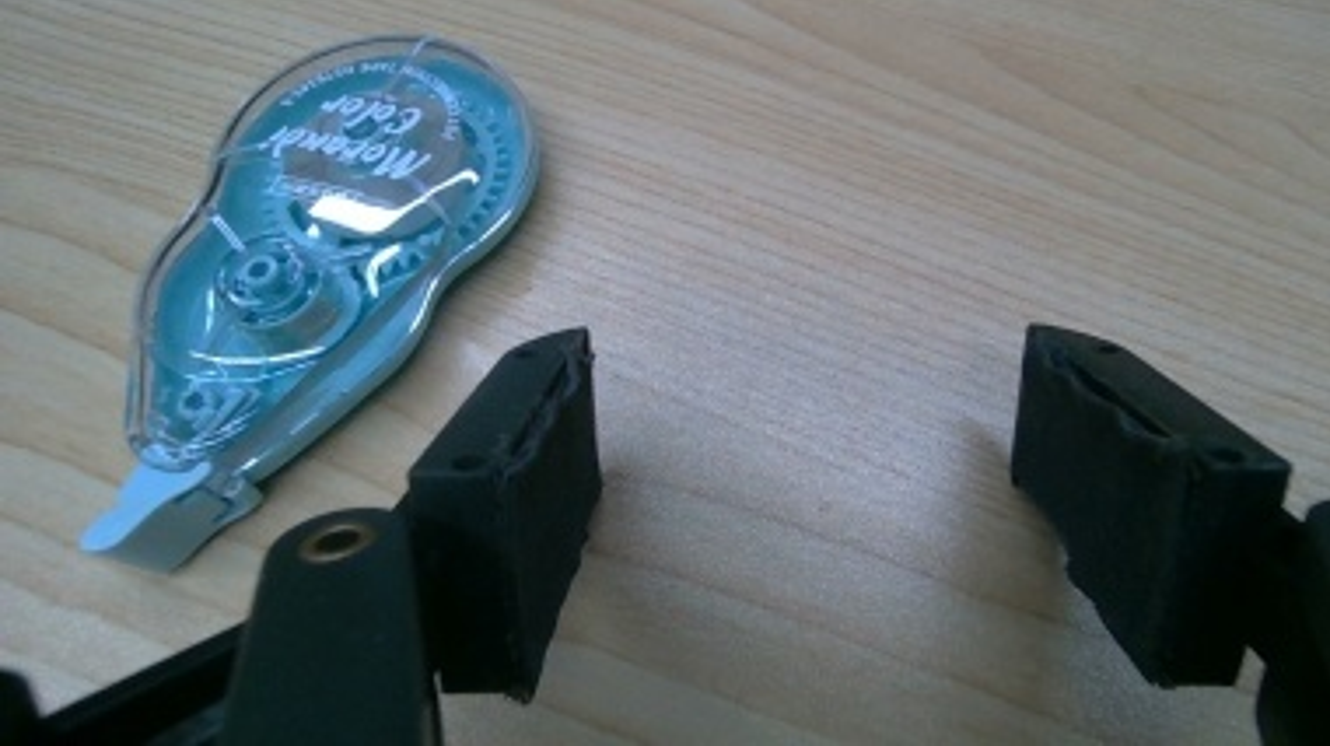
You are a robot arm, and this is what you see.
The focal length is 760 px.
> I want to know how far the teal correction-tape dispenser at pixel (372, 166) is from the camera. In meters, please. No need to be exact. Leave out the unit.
0.12
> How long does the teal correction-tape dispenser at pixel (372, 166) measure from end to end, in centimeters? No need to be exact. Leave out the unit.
8
